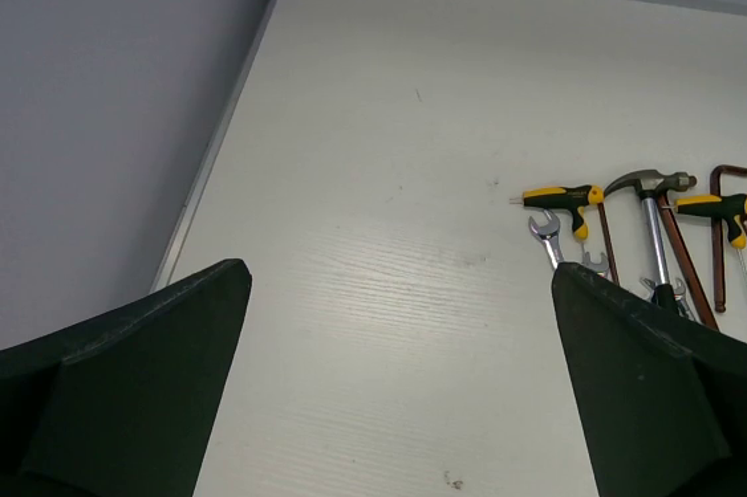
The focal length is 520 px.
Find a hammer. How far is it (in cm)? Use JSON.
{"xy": [650, 183], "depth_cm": 49.8}
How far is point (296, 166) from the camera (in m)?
0.529
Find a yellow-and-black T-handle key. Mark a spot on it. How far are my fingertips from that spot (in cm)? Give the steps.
Where the fingertips would meet: pixel (400, 271), depth: about 14.9 cm
Yellow-and-black T-handle key: pixel (718, 207), depth: about 48.9 cm
Ahead = object depth - fingertip depth = 48.9 - 14.9 = 34.0 cm
Right of the fingertips: about 28.9 cm
Down from the fingertips: about -2.2 cm
Total distance = sqrt(ahead^2 + right^2 + down^2) = sqrt(34.0^2 + 28.9^2 + (-2.2)^2) = 44.7 cm
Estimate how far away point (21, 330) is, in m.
0.361
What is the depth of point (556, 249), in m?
0.491
